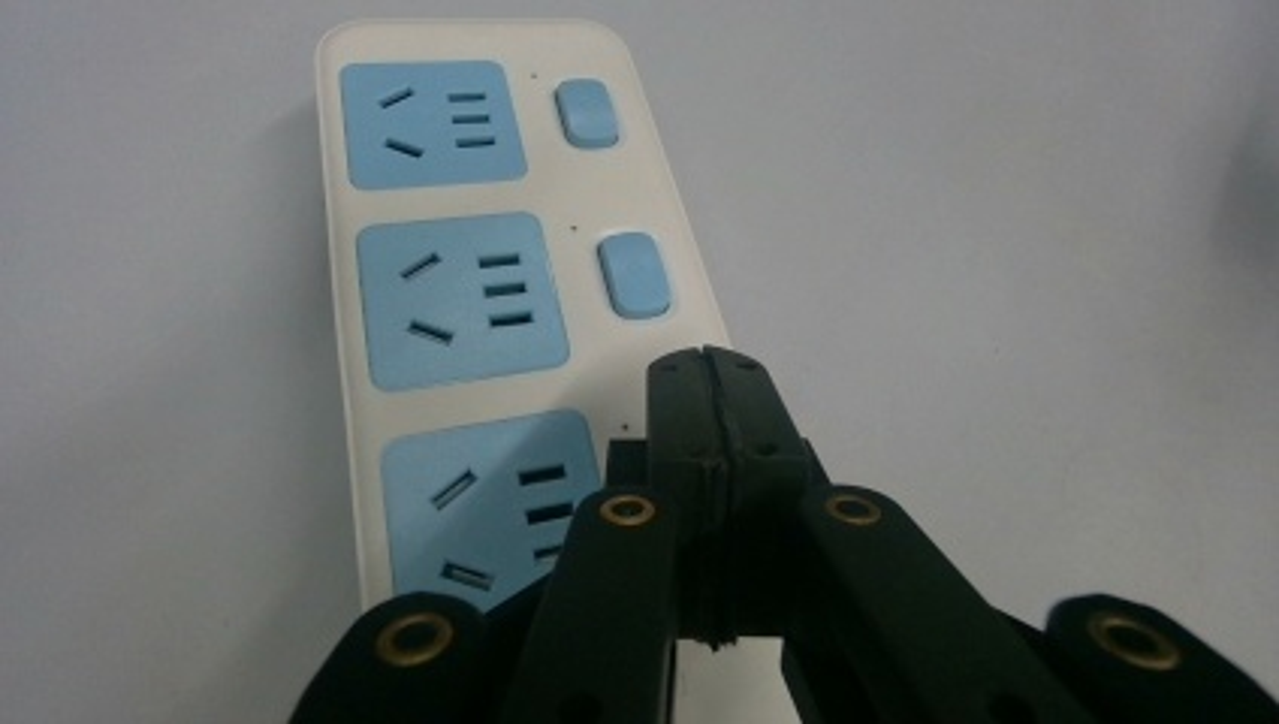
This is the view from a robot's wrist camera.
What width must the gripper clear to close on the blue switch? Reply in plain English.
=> My estimate is 1.2 cm.
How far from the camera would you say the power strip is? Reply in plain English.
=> I'd estimate 11.9 cm.
